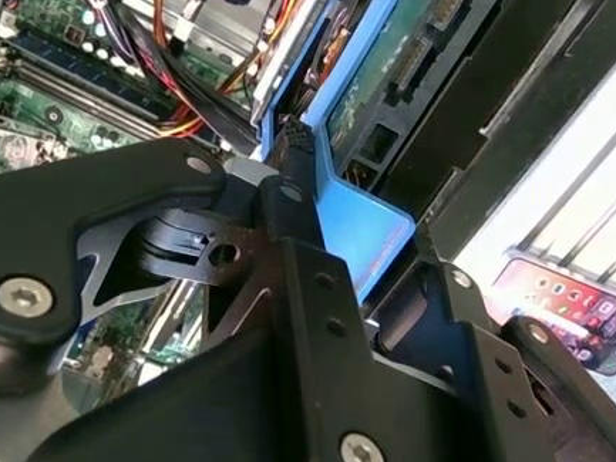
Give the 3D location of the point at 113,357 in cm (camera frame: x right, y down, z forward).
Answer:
(-15.3, 9.9, 44.0)

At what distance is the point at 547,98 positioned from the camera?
206 mm

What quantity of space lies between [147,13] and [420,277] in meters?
0.29

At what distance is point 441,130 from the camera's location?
0.457ft

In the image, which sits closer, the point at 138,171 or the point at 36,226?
the point at 36,226

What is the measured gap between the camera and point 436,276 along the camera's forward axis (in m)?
0.12

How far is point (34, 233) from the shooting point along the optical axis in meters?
0.07

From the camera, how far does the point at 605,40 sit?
19.6 centimetres

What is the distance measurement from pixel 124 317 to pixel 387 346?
0.36m

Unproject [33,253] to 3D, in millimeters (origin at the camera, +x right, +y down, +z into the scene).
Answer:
(-35, 3, 72)

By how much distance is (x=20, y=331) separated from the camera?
0.203 feet

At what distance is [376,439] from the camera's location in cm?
6.6

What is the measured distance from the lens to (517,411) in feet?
0.28

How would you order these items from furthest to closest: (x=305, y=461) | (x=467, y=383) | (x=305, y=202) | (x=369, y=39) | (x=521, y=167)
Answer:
(x=521, y=167) > (x=369, y=39) > (x=305, y=202) > (x=467, y=383) > (x=305, y=461)

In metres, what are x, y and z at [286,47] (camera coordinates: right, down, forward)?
(-0.008, -0.071, 0.218)

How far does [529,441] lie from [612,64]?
0.17 m

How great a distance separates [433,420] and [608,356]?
0.48 meters

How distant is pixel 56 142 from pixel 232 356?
34.3 cm

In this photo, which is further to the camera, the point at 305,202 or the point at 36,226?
the point at 305,202

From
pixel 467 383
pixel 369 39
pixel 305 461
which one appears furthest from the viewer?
pixel 369 39

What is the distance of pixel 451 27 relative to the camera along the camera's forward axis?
130 mm

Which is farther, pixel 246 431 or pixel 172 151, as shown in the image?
pixel 172 151

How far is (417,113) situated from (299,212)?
4.5 cm
